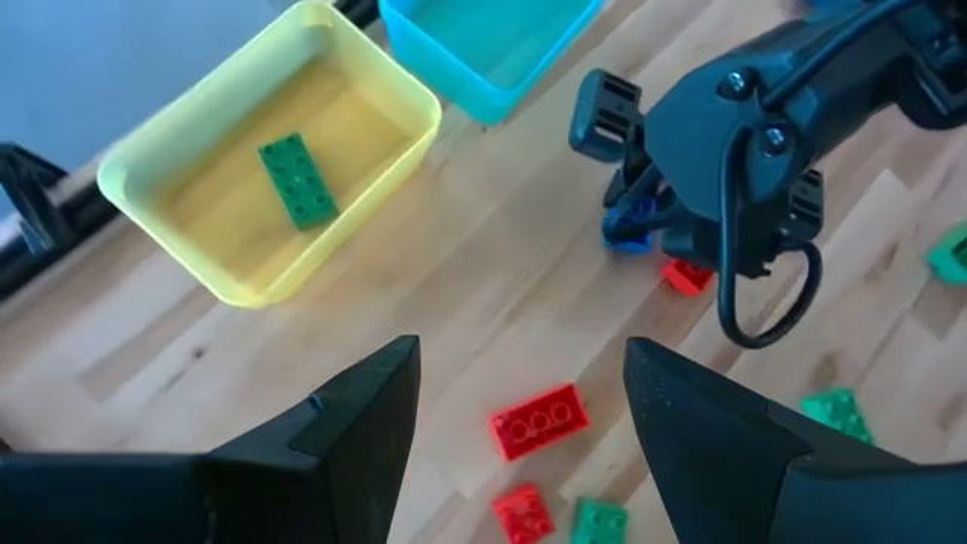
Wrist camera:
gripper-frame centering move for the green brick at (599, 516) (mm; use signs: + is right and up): (67, -216)
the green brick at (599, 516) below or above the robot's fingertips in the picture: below
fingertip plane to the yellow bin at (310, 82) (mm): 309
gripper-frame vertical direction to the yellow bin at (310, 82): up
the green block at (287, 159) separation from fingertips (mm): 299
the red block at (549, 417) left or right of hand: right
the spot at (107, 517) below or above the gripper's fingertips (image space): below
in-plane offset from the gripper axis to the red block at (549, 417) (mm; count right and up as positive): (33, -155)
